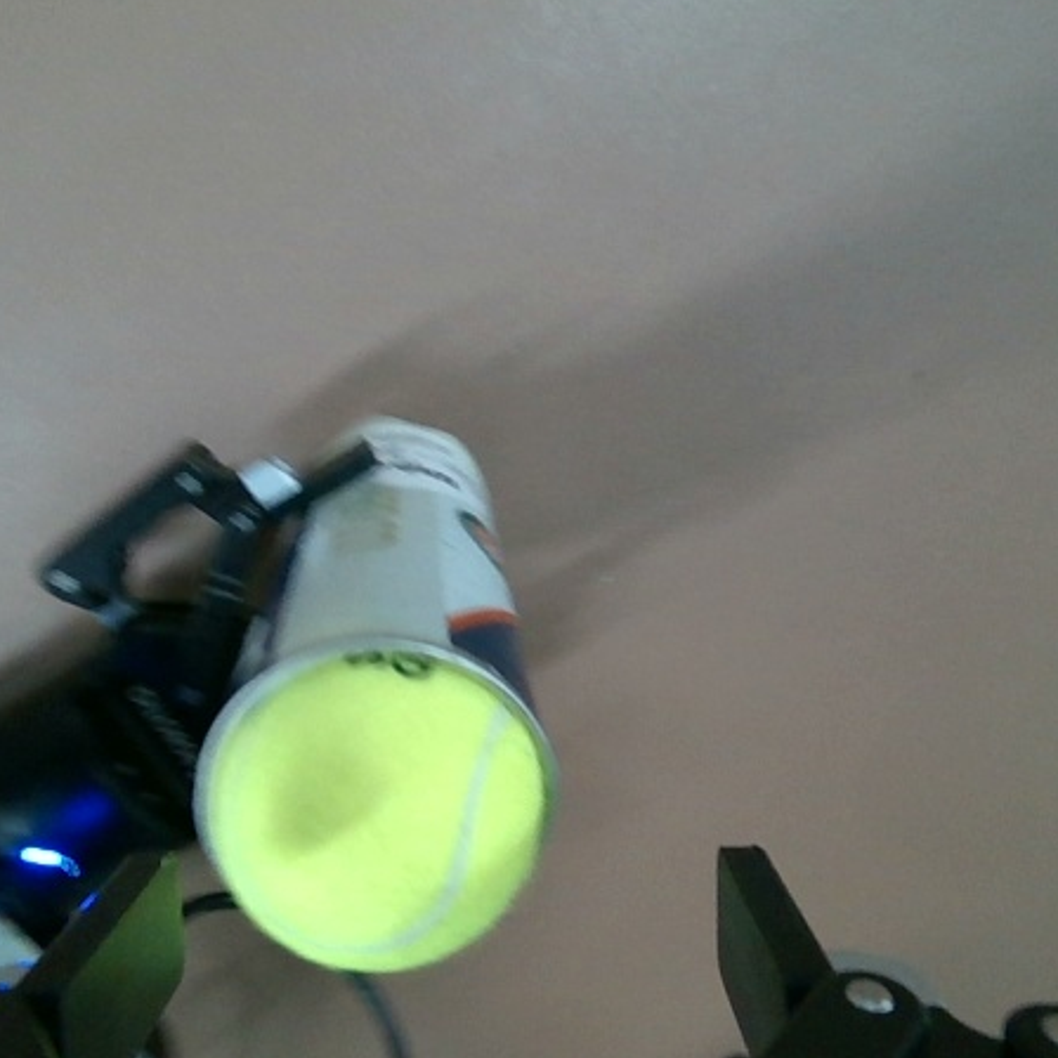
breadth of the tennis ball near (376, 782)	0.07 metres
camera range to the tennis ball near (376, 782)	0.18 metres
